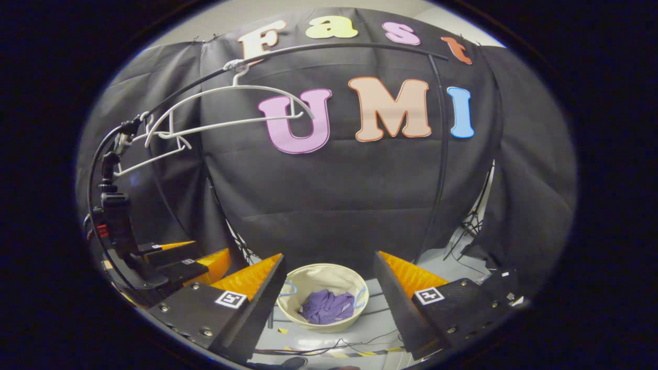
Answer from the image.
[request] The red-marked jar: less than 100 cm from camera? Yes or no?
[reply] Not in the image.
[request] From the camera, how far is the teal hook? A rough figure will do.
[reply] Teal hook not found.
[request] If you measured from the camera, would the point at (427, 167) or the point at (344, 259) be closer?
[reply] The point at (427, 167).
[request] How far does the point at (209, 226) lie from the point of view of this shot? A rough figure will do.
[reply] Roughly 67 cm.
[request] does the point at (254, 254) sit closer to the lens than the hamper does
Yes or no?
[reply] No.
